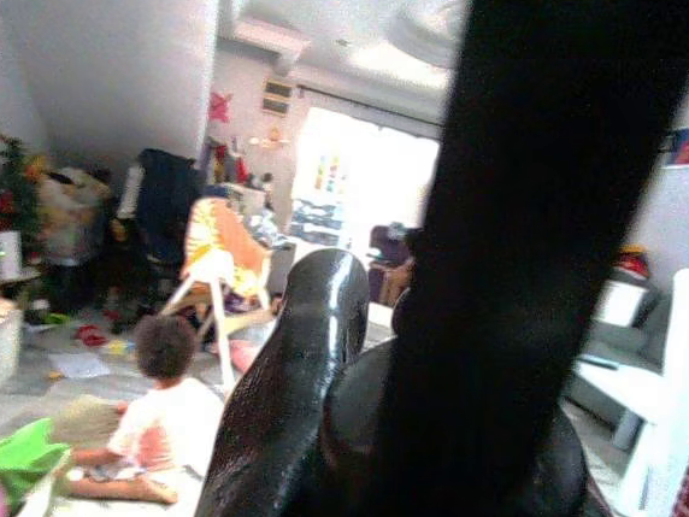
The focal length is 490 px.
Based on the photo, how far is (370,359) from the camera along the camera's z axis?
0.069m

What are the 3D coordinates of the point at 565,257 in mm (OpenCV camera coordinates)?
(24, 0, 54)

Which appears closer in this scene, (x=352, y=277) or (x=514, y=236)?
(x=514, y=236)

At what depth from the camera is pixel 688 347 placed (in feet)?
3.030

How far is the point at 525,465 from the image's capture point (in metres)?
0.057

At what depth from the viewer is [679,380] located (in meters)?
0.908

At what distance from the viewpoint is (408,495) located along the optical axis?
6.0 cm

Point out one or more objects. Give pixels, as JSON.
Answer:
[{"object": "high chair", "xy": [225, 265]}, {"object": "child", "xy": [160, 429]}]

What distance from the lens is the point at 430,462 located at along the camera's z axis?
0.192ft

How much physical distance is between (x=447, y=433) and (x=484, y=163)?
0.104ft

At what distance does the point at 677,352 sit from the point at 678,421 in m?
0.146

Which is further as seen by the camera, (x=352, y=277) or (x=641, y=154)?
(x=352, y=277)

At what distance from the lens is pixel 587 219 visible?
0.175 feet

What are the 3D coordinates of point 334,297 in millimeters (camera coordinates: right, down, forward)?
(-2, 7, 89)

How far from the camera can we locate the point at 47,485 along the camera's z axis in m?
0.925

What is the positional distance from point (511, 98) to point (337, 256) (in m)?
0.051

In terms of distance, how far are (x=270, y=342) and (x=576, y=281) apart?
4.8cm

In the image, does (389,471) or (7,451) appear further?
(7,451)
